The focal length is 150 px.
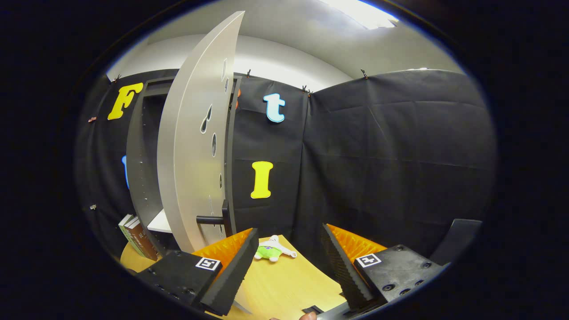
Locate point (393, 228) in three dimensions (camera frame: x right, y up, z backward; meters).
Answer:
(0.510, -0.349, -0.509)

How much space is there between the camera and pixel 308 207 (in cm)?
105.3

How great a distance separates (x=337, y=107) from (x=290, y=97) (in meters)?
0.41

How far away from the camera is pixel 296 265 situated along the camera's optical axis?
464mm

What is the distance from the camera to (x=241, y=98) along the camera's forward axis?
0.88m

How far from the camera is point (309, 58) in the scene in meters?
1.21

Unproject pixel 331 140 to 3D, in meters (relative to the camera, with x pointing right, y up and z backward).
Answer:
(0.281, 0.190, -0.902)

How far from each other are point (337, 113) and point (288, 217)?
0.97 metres

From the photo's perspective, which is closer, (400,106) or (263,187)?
(400,106)

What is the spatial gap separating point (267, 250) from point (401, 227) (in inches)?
24.56

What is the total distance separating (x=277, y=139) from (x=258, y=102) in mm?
347

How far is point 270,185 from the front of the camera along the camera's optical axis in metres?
1.03

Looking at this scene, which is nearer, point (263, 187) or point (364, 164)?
point (364, 164)

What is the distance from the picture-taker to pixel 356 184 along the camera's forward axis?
73.1 centimetres

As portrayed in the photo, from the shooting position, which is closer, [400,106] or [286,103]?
[400,106]

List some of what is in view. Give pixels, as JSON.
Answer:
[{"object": "tall dark-framed cabinet", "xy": [146, 169]}, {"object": "pale grey cabinet door", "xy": [191, 146]}, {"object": "light wooden table", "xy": [284, 284]}, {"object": "white shelf", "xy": [159, 222]}]

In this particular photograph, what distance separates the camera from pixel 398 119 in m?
0.52

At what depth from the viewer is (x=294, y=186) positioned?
1.12 metres
